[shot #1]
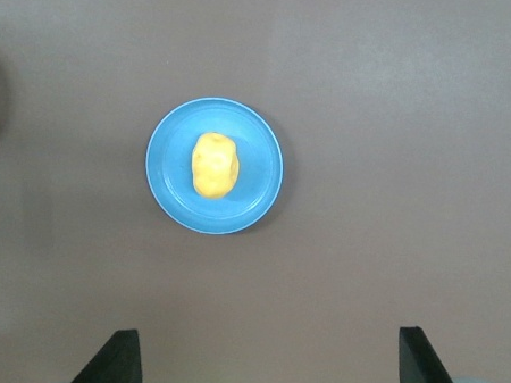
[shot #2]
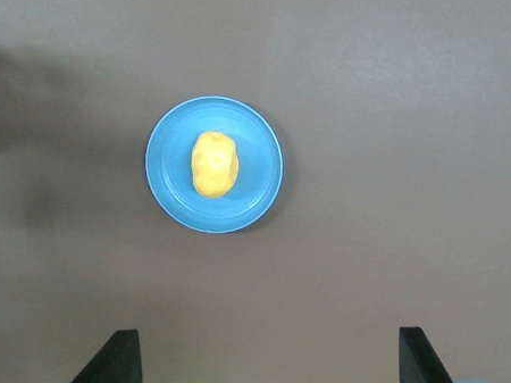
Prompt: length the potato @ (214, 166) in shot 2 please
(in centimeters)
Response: 9.3 centimeters.

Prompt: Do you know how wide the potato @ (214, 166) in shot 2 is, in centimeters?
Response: 6.6 centimeters.

